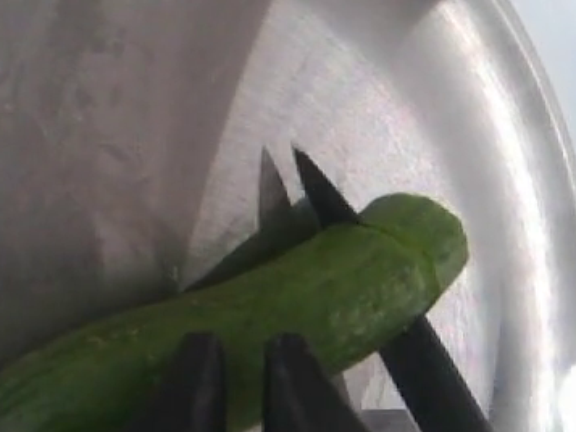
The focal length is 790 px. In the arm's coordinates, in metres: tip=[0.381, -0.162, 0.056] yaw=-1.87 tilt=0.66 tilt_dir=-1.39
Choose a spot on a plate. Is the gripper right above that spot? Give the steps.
Plate: at (18, 55)
Going straight down, the gripper lands at: (233, 386)
Gap right in the image ≈ -0.018 m
Gap up in the image ≈ 0.052 m
Image right, in the arm's axes = (cos(yaw), sin(yaw)) = (cos(-1.87), sin(-1.87)) = (-0.295, -0.956)
Image up, in the arm's axes = (-sin(yaw), cos(yaw)) = (0.956, -0.295)
Move = gap right × image right + gap up × image up = -0.018 × (-0.295, -0.956) + 0.052 × (0.956, -0.295) = (0.055, 0.002) m
New position = tip + move = (0.381, -0.162) + (0.055, 0.002) = (0.436, -0.160) m
Distance to move = √(0.055² + 0.002²) = 0.055 m
Lined up (within 0.02 m)? 0.055 ≥ 0.02, so no
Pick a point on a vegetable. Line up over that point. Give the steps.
Vegetable: at (344, 289)
Going straight down, the gripper lands at: (233, 386)
Gap right in the image ≈ 0.026 m
Gap up in the image ≈ 0.011 m
Image right, in the arm's axes = (cos(yaw), sin(yaw)) = (cos(-1.87), sin(-1.87)) = (-0.295, -0.956)
Image up, in the arm's axes = (-sin(yaw), cos(yaw)) = (0.956, -0.295)
Move = gap right × image right + gap up × image up = 0.026 × (-0.295, -0.956) + 0.011 × (0.956, -0.295) = (0.003, -0.028) m
New position = tip + move = (0.381, -0.162) + (0.003, -0.028) = (0.384, -0.190) m
Distance to move = √(0.003² + (-0.028)²) = 0.028 m
Already lined up (within 0.02 m)? 0.028 ≥ 0.02, so no
